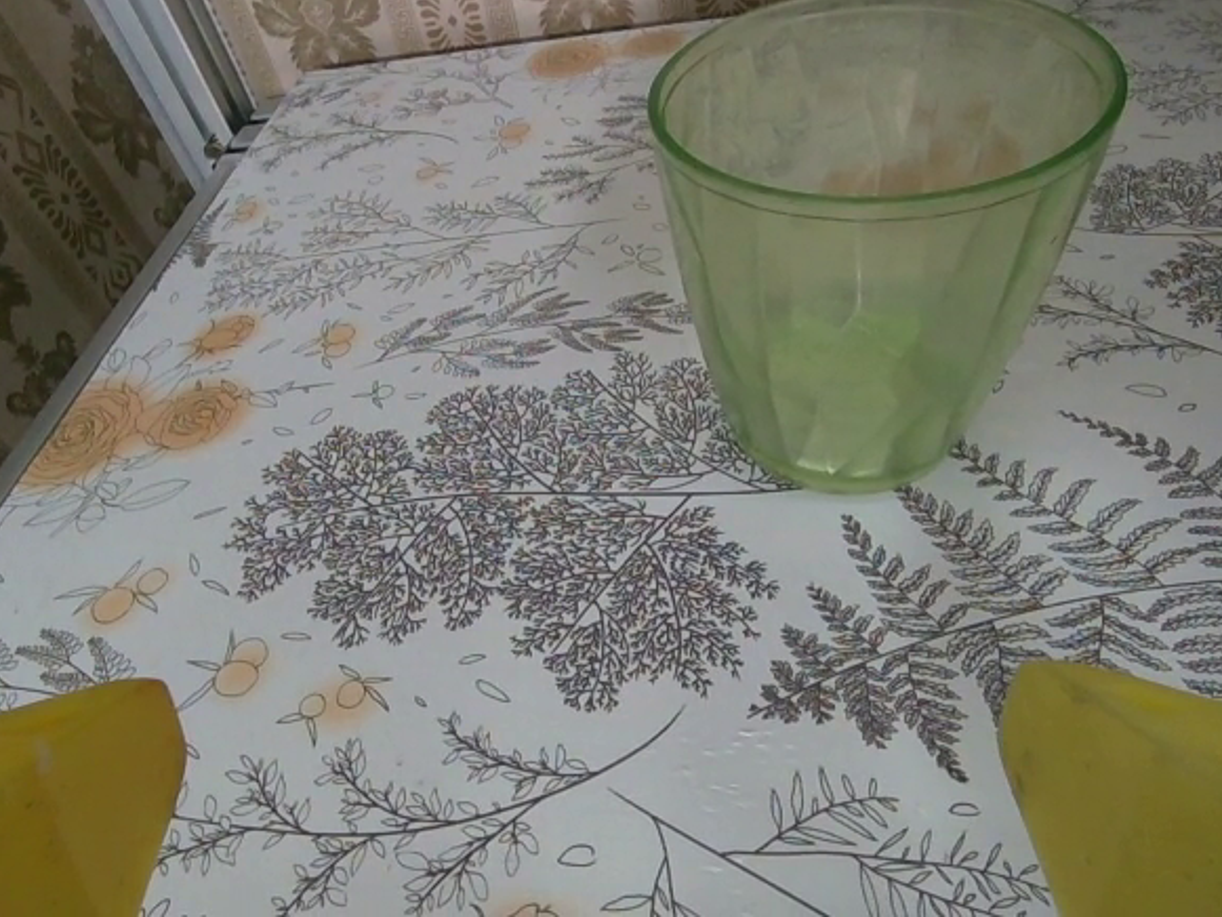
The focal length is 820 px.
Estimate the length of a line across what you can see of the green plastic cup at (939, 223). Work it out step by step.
True size ~ 7.0 cm
Opposite edges: (683, 275), (1083, 195)
Size in the image = sqrt((1083 - 683)**2 + (275 - 195)**2) = 408 px
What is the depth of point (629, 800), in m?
0.160
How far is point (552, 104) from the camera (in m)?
0.364
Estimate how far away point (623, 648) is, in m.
0.183
